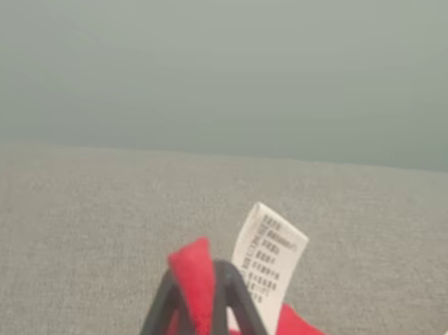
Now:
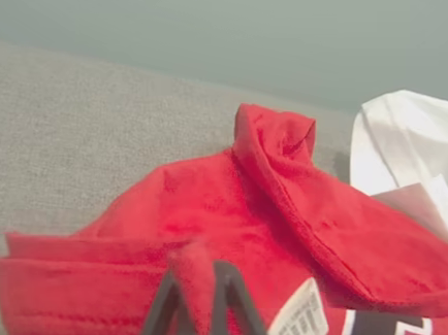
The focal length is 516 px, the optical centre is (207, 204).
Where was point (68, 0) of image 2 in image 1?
[152, 76]
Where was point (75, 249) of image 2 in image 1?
out of view
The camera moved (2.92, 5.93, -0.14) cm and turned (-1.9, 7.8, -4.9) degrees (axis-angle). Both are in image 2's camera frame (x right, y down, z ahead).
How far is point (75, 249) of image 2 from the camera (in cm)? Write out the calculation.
In image 1: out of view, so can't triangulate
Depth ~ 14.4 cm
